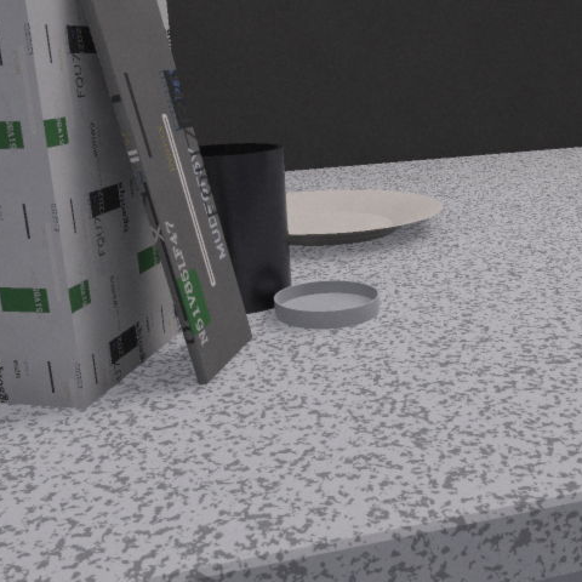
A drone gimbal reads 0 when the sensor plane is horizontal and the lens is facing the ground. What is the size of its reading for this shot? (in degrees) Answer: 74
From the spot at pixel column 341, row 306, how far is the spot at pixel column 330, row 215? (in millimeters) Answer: 260
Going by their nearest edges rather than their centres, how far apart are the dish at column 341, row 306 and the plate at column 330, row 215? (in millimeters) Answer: 95
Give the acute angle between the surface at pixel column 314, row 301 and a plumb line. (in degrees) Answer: 90
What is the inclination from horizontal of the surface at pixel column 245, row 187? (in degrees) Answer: 90
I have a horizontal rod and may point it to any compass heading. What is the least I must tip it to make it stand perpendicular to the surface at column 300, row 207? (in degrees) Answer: 69
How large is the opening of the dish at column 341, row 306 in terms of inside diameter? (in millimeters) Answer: 57
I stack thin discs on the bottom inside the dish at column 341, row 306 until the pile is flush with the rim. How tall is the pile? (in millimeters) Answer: 7
